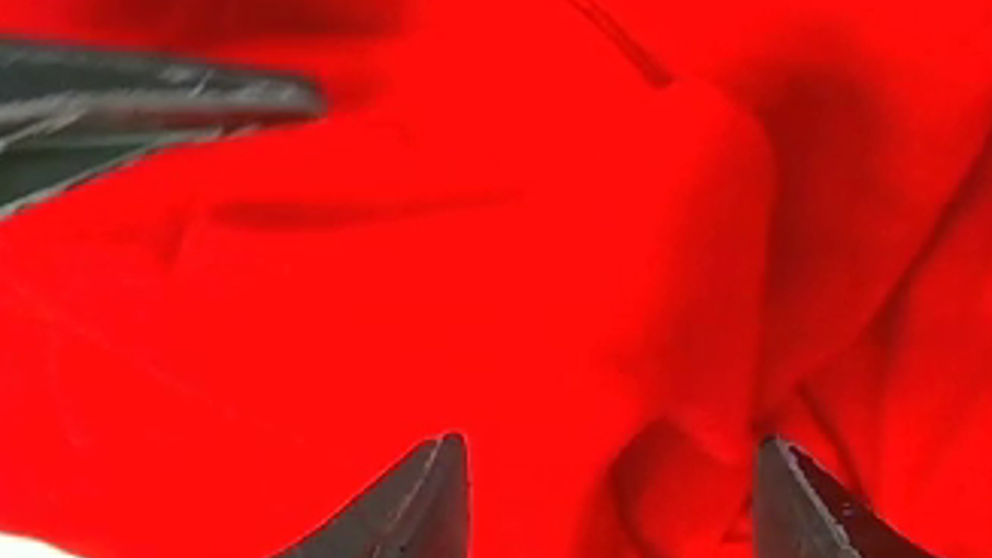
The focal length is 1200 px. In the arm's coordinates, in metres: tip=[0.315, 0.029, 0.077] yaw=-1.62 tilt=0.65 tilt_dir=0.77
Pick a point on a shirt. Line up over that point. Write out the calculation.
Shirt: at (671, 332)
Spot straight below the gripper: (700, 372)
Offset right in the image ≈ -0.003 m
Offset up in the image ≈ 0.007 m
Image right, in the arm's axes = (cos(yaw), sin(yaw)) = (cos(-1.62), sin(-1.62)) = (-0.049, -0.999)
Image up, in the arm's axes = (-sin(yaw), cos(yaw)) = (0.999, -0.049)
Move = offset right × image right + offset up × image up = -0.003 × (-0.049, -0.999) + 0.007 × (0.999, -0.049) = (0.007, 0.003) m
New position = tip + move = (0.315, 0.029) + (0.007, 0.003) = (0.322, 0.032) m
Length of the move = √(0.007² + 0.003²) = 0.008 m
Lined up before the move (within 0.02 m)? 0.008 < 0.02, so yes
